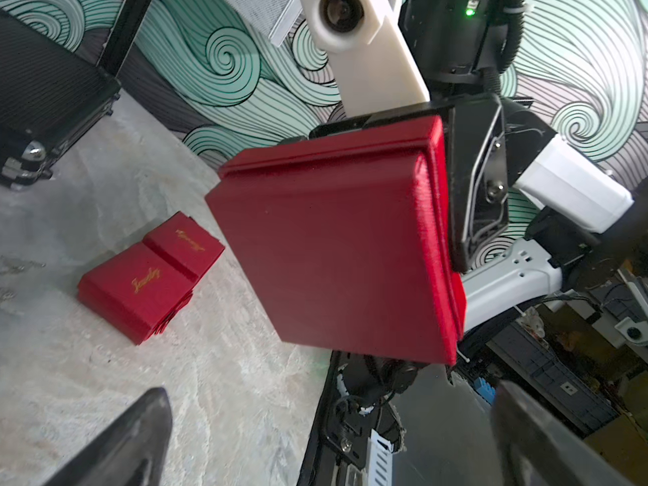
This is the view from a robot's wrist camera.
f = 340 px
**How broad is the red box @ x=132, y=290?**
I'd estimate 0.090 m.

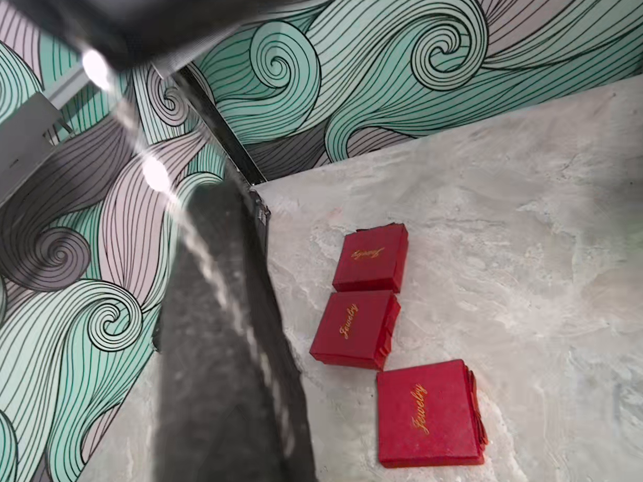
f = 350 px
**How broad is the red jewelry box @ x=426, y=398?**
I'd estimate 0.087 m.

